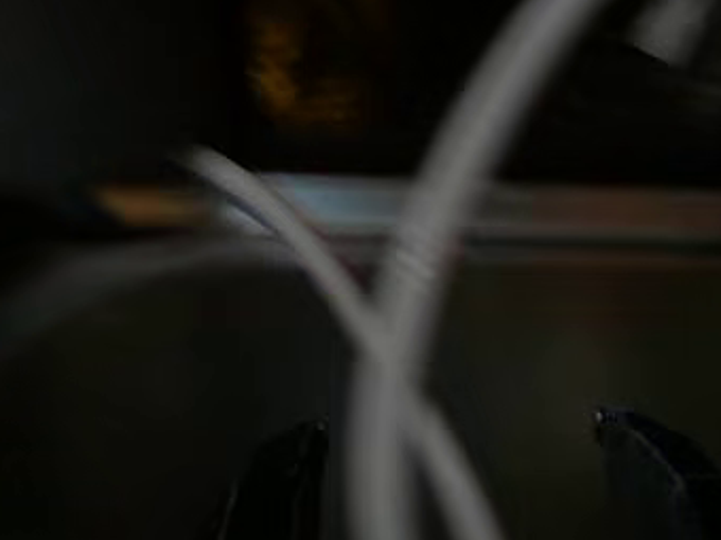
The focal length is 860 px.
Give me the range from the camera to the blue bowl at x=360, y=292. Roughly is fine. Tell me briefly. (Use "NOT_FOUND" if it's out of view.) NOT_FOUND
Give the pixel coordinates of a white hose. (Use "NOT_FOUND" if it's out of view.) x=427, y=306
